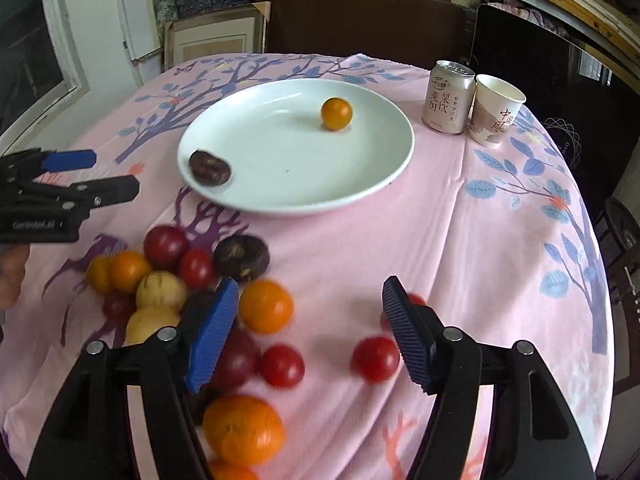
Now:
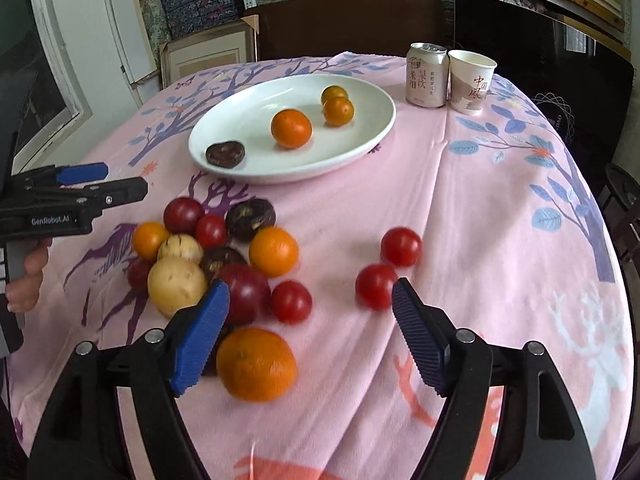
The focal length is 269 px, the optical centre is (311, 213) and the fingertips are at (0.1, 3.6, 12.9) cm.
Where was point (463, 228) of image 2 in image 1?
[472, 290]
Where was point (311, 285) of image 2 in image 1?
[305, 347]
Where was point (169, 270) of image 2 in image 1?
[148, 316]
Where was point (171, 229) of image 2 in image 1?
[152, 262]
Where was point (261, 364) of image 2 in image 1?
[250, 438]
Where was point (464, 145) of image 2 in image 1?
[481, 186]
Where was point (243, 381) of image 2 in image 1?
[231, 454]
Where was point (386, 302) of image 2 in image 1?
[382, 376]
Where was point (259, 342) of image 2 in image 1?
[247, 413]
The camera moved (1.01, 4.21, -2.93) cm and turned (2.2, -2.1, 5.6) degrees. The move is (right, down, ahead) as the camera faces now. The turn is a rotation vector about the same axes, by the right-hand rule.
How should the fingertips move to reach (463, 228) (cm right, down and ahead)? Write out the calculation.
In image 1: (472, 290)
Lens distortion: too large to triangulate
Estimated depth ≈ 20.0 cm
Right of the camera ≈ 12.8 cm
Down from the camera ≈ 1.3 cm
From the fingertips = (right, down, depth) − fingertips = (12.8, 1.3, 20.0) − (0.1, 3.6, 12.9) = (12.7, -2.3, 7.1) cm
If I closed now, would that point be between the fingertips? no
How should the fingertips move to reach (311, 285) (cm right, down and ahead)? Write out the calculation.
In image 1: (305, 347)
Lens distortion: too large to triangulate
Estimated depth ≈ 19.2 cm
Right of the camera ≈ 0.0 cm
Down from the camera ≈ 5.3 cm
From the fingertips = (right, down, depth) − fingertips = (0.0, 5.3, 19.2) − (0.1, 3.6, 12.9) = (-0.1, 1.7, 6.3) cm
If I closed now, would that point be between the fingertips? no
